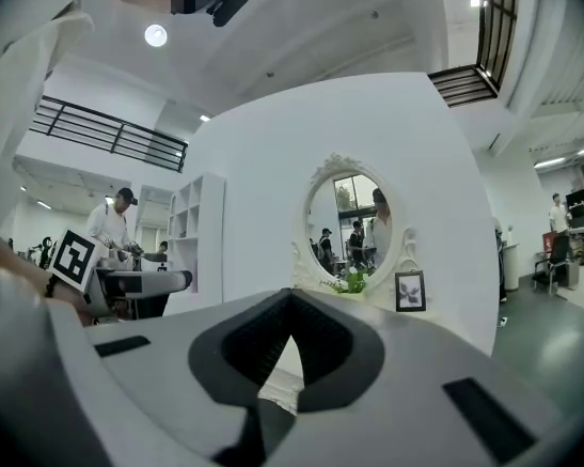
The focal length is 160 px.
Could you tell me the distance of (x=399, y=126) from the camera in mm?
633

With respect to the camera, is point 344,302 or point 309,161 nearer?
point 344,302

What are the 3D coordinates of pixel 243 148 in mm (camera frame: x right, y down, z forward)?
(-496, -862, 1465)

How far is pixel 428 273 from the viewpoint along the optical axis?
21.73 inches

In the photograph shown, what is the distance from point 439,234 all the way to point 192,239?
5.992 ft

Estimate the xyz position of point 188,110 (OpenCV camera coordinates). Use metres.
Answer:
(-3.355, -3.812, 3.735)

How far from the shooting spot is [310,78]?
3537mm

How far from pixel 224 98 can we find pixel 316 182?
5.549 metres

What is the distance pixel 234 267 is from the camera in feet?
4.519

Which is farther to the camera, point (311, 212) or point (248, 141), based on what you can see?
point (248, 141)

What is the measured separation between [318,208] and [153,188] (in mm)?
3501

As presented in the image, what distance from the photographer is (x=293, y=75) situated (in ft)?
11.281

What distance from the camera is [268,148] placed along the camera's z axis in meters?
1.224

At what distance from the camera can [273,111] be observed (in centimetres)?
124.9

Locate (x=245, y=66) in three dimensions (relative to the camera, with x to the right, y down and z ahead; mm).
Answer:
(-1365, -4643, 3057)

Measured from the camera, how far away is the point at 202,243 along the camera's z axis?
1366mm

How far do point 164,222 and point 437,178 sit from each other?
5.231 metres

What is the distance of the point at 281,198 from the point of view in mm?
1092

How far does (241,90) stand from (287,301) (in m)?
6.031

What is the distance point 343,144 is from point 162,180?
355.3 cm

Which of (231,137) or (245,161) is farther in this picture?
(231,137)

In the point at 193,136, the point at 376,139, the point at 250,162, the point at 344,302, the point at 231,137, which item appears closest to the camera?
the point at 344,302

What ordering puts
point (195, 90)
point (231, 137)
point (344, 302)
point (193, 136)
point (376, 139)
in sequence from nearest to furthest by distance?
1. point (344, 302)
2. point (376, 139)
3. point (231, 137)
4. point (193, 136)
5. point (195, 90)
